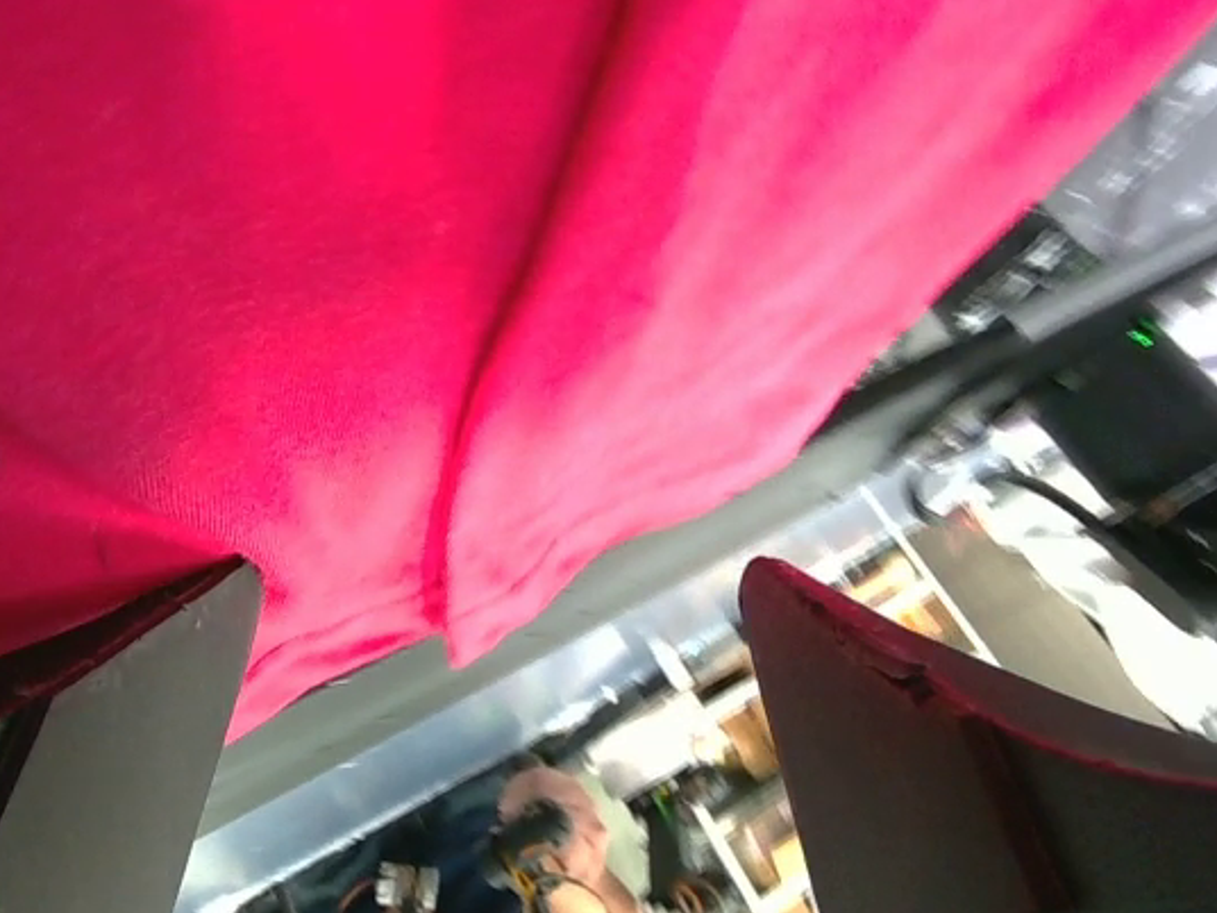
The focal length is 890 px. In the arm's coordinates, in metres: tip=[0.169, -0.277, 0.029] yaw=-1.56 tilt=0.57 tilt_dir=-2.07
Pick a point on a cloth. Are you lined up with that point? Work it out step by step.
Cloth: pixel (403, 248)
Spot straight below the gripper: (461, 514)
Offset right in the image ≈ 0.000 m
Offset up in the image ≈ 0.061 m
Image right, in the arm's axes = (cos(yaw), sin(yaw)) = (cos(-1.56), sin(-1.56)) = (0.011, -1.000)
Image up, in the arm's axes = (-sin(yaw), cos(yaw)) = (1.000, 0.011)
Move = offset right × image right + offset up × image up = 0.000 × (0.011, -1.000) + 0.061 × (1.000, 0.011) = (0.061, 0.001) m
Target = tip + move = (0.169, -0.277) + (0.061, 0.001) = (0.230, -0.276) m
Length of the move = √(0.061² + 0.001²) = 0.061 m
Lined up (within 0.02 m)? 0.061 ≥ 0.02, so no
